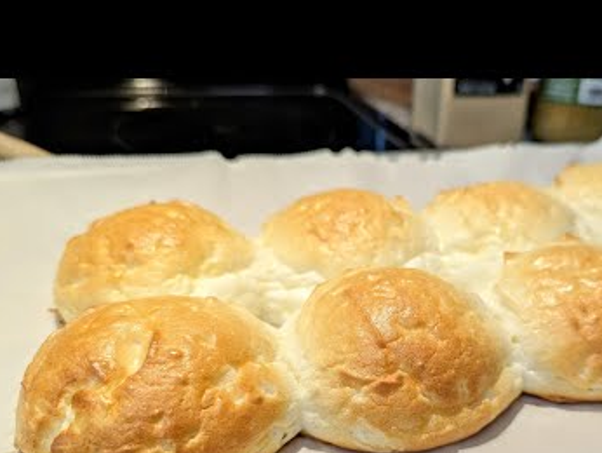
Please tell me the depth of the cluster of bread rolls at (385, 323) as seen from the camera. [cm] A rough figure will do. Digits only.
39

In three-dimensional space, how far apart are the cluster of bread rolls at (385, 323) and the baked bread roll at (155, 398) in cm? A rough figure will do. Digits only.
9

